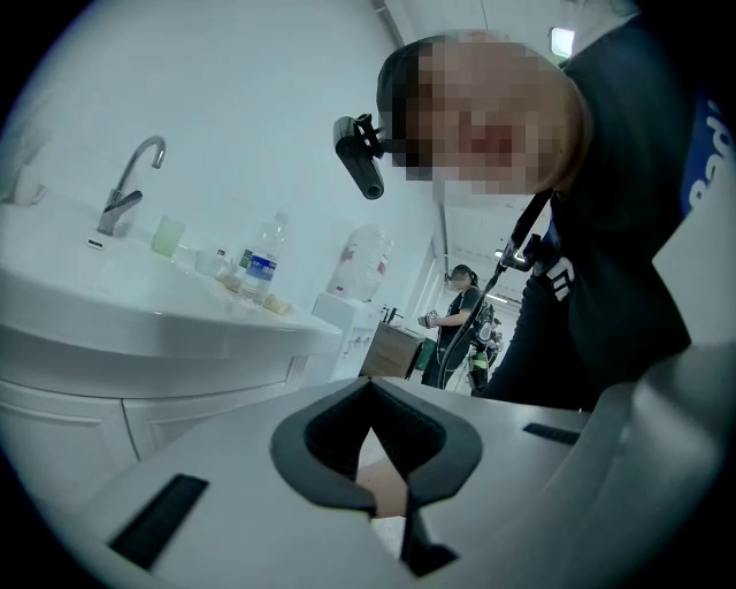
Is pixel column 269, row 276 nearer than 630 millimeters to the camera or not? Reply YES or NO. YES.
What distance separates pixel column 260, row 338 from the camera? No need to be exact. 208 millimeters.
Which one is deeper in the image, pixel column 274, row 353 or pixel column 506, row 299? Pixel column 506, row 299.
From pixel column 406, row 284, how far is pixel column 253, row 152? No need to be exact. 2007 millimeters.
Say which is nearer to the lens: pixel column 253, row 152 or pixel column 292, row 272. Pixel column 253, row 152.
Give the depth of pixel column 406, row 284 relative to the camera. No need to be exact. 2198 millimeters.
